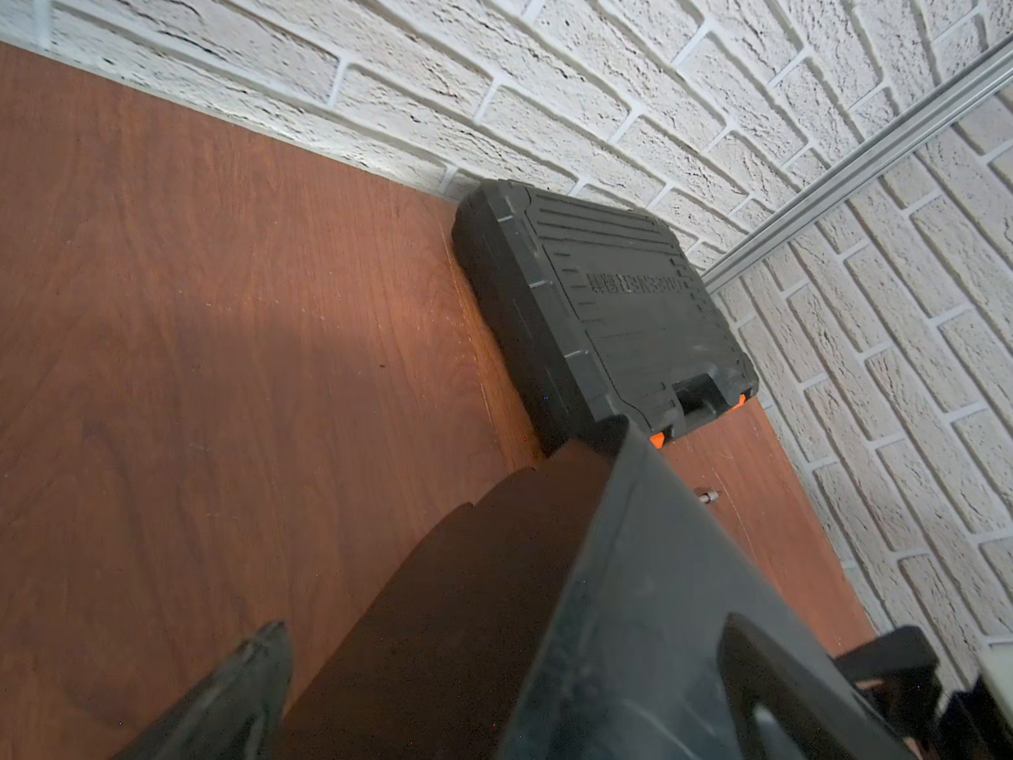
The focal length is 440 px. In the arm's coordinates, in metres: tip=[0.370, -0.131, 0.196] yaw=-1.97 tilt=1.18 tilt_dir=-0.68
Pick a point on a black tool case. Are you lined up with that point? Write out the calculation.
Black tool case: at (606, 322)
Going straight down, the gripper lands at: (304, 685)
Offset right in the image ≈ 0.177 m
Offset up in the image ≈ 0.261 m
Image right, in the arm's axes = (cos(yaw), sin(yaw)) = (cos(-1.97), sin(-1.97)) = (-0.389, -0.921)
Image up, in the arm's axes = (-sin(yaw), cos(yaw)) = (0.921, -0.389)
Move = offset right × image right + offset up × image up = 0.177 × (-0.389, -0.921) + 0.261 × (0.921, -0.389) = (0.172, -0.265) m
New position = tip + move = (0.370, -0.131) + (0.172, -0.265) = (0.542, -0.396) m
Distance to move = √(0.172² + (-0.265)²) = 0.316 m
Lined up (within 0.02 m)? 0.316 ≥ 0.02, so no
